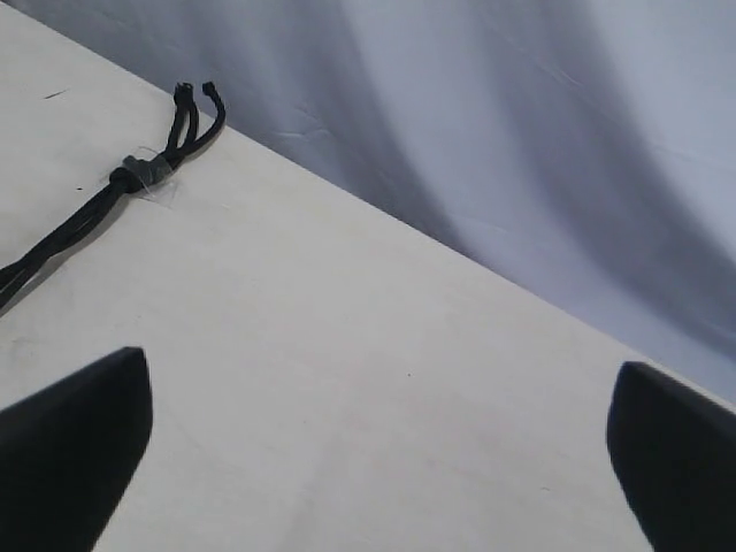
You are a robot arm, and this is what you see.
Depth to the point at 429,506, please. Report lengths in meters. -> 0.38 meters.
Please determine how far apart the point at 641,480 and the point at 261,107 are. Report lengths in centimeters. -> roughly 86 centimeters
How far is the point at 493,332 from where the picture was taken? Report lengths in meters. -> 0.50 meters or so.
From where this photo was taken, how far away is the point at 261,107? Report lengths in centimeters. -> The camera is 89 centimeters from the point at 261,107.
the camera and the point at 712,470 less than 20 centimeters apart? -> yes
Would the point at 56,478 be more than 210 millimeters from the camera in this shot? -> no
